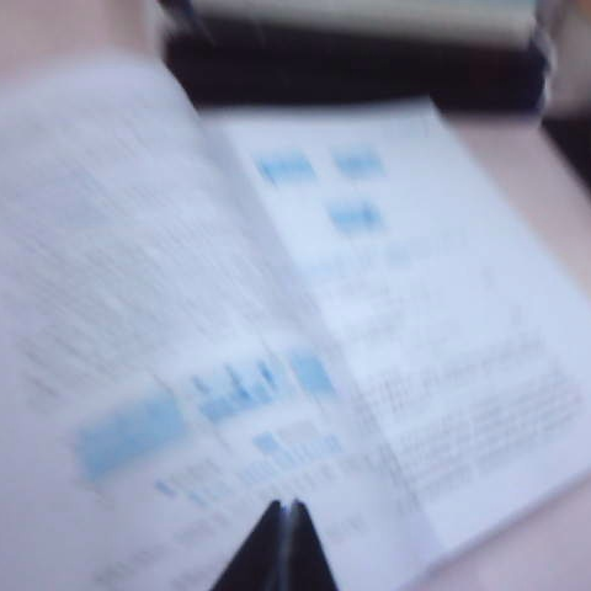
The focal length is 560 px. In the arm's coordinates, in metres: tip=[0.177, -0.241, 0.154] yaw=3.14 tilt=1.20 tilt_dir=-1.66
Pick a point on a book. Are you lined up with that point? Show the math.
Book: pixel (212, 314)
Going straight down, the gripper lands: below the picture
Offset right in the picture ≈ -0.022 m
Offset up in the picture ≈ 0.091 m
Picture right, in the arm's axes = (cos(yaw), sin(yaw)) = (cos(3.14), sin(3.14)) = (-1.000, 0.002)
Picture up, in the arm's axes = (-sin(yaw), cos(yaw)) = (-0.002, -1.000)
Move = offset right × picture right + offset up × picture up = -0.022 × (-1.000, 0.002) + 0.091 × (-0.002, -1.000) = (0.022, -0.091) m
Goal = tip + move = (0.177, -0.241) + (0.022, -0.091) = (0.199, -0.332) m
Length of the move = √(0.022² + (-0.091)²) = 0.094 m
Lined up (within 0.02 m)? 0.094 ≥ 0.02, so no
